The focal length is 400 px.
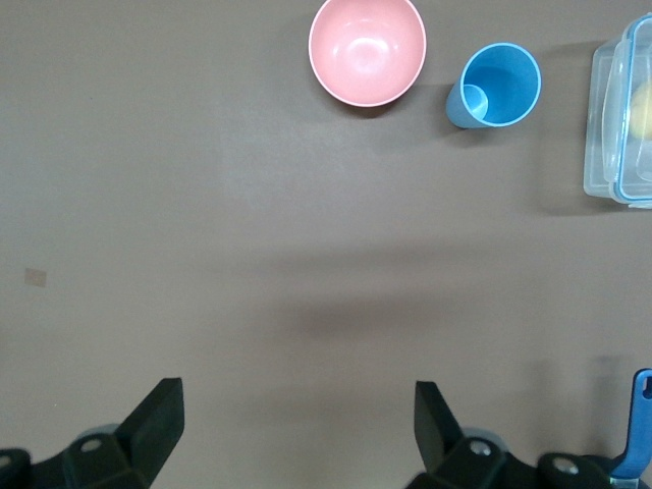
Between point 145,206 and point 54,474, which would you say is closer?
point 54,474

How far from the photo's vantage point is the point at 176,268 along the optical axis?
0.546 metres

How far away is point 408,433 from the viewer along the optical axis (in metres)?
0.575

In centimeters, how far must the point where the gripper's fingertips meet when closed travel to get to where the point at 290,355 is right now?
41.1

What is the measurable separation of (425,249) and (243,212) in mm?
250

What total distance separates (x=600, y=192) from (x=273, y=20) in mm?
467

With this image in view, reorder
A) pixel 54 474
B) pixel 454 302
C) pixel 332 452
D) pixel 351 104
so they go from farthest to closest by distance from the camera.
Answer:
pixel 332 452 > pixel 454 302 > pixel 351 104 > pixel 54 474

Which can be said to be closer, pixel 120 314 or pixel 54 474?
pixel 54 474

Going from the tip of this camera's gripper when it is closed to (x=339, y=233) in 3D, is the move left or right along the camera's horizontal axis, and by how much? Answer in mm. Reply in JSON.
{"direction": "right", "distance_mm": 26}

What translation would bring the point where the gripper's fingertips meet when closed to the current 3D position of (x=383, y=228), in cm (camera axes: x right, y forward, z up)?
(8.5, 36.9, 8.3)

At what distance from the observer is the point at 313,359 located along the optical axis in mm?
561

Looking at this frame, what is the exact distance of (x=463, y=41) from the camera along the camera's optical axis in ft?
1.631

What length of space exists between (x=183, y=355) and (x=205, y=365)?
34 mm

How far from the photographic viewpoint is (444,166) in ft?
1.705

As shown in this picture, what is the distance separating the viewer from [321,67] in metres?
0.470

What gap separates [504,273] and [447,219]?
110 millimetres

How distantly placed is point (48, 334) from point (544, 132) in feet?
2.434

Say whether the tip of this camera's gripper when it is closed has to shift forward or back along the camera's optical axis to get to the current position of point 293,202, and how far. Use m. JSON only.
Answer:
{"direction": "forward", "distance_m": 0.366}

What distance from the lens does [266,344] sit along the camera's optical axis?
22.01 inches

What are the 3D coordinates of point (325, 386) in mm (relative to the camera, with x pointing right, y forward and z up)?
(-4, 567, -202)

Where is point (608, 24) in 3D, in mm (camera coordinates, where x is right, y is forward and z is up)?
(352, 492, 278)

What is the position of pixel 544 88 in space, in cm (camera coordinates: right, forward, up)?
(27.8, 50.4, 20.4)

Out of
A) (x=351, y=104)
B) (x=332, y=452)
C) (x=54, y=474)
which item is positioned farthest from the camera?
(x=332, y=452)

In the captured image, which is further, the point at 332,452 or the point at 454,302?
the point at 332,452

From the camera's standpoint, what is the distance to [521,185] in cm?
52.2

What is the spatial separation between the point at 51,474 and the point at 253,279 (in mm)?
447

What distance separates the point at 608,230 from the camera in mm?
528
